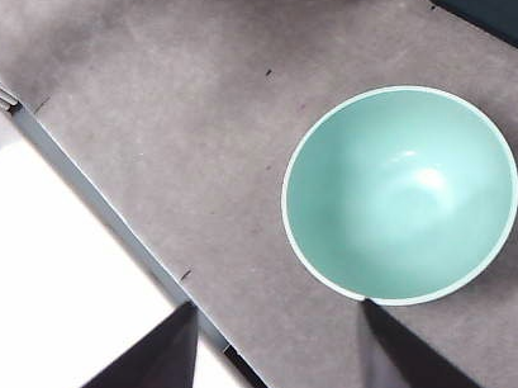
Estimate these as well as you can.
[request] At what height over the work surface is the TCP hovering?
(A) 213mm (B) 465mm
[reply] A
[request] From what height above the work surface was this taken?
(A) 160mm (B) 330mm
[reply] B
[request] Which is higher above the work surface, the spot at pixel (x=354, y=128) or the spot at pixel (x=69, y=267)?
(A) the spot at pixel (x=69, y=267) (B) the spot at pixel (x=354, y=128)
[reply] B
